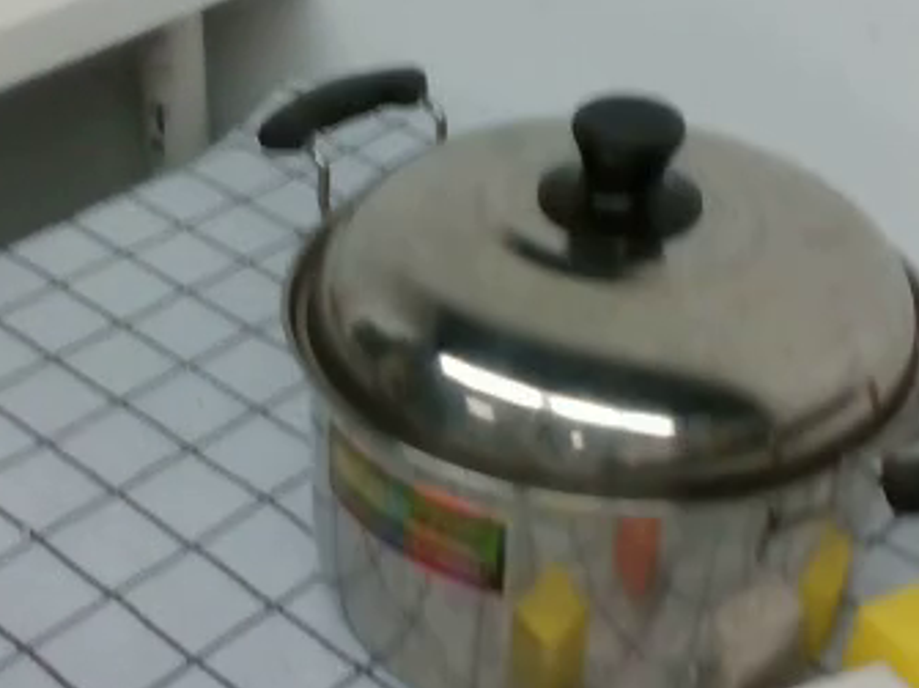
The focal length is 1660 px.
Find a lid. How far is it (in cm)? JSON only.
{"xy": [646, 311], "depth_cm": 50.1}
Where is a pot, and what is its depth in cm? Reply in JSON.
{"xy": [467, 522], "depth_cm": 50.5}
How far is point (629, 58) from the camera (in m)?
0.837
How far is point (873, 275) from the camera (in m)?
0.534
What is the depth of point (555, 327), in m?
0.494
